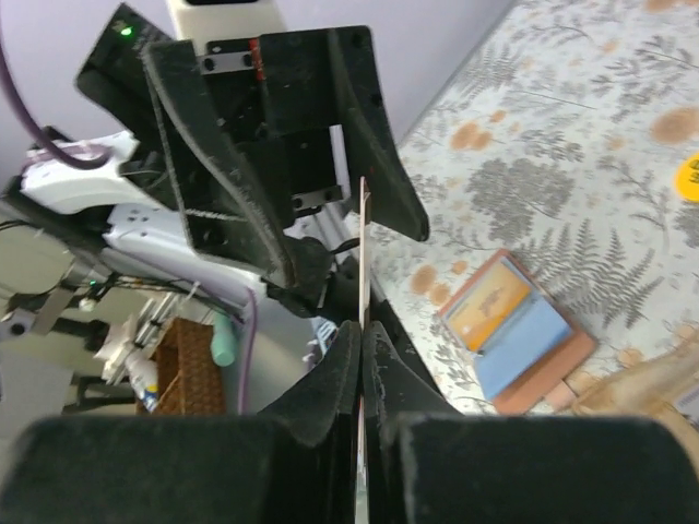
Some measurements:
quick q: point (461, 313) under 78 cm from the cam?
yes
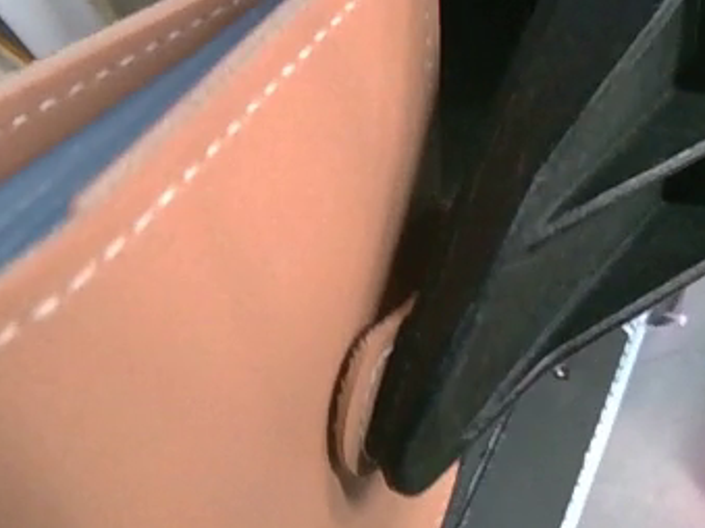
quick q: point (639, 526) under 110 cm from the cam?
yes
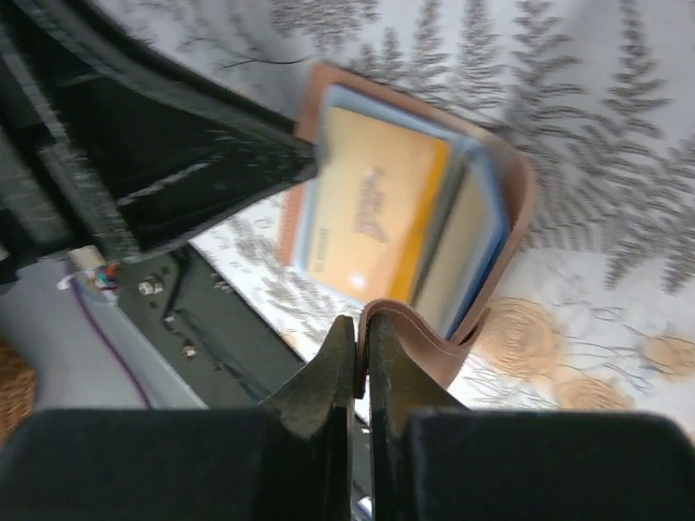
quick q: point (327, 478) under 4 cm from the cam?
no
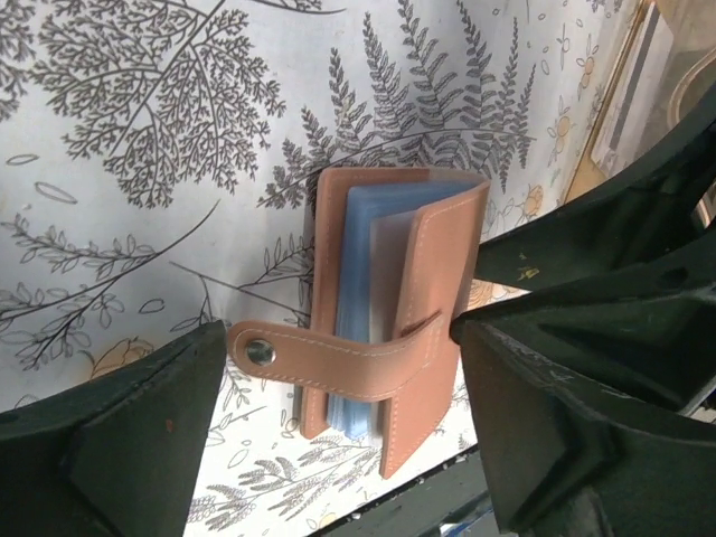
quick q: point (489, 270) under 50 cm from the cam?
yes
